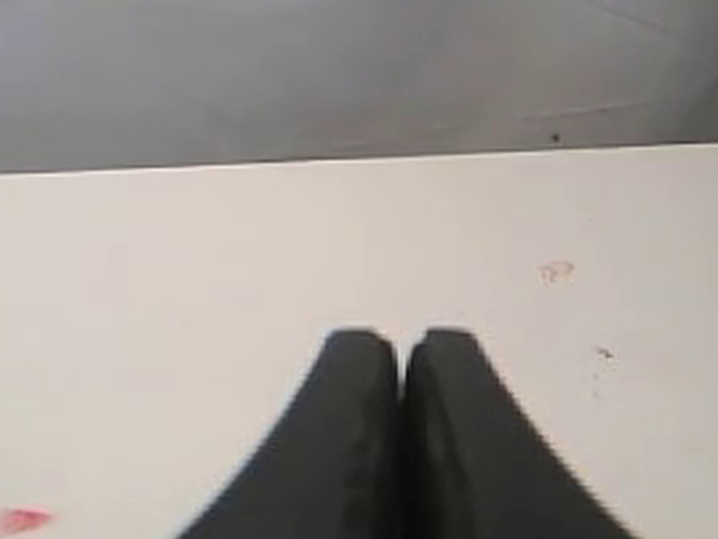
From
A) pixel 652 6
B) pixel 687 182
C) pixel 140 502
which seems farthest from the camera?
pixel 652 6

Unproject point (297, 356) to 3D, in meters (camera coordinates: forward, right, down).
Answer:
(0.535, -0.025, 0.034)

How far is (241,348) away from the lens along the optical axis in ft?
1.78

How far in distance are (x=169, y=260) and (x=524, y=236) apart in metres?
0.17

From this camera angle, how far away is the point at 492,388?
10.3 cm

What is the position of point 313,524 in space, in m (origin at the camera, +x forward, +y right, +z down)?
(0.083, -0.003, 0.016)

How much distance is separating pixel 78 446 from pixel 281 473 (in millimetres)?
419

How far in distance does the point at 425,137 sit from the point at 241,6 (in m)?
0.17

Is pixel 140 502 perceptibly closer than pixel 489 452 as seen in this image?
No

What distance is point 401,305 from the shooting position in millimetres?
563

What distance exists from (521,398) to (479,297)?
0.241ft

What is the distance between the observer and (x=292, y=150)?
98.1 cm

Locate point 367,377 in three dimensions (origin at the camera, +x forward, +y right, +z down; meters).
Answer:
(0.106, 0.001, 0.008)

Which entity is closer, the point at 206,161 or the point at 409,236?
the point at 409,236

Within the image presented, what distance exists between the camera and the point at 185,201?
0.67 metres

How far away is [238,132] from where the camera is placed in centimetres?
97.2

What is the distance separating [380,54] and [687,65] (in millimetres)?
226

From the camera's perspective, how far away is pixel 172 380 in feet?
1.73

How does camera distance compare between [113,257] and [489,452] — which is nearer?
[489,452]

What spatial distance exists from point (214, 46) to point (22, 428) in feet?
1.58

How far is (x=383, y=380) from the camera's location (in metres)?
0.10

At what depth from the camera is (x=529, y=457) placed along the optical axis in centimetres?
9.4

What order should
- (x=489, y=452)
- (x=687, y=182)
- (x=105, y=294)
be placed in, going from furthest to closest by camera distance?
(x=687, y=182)
(x=105, y=294)
(x=489, y=452)
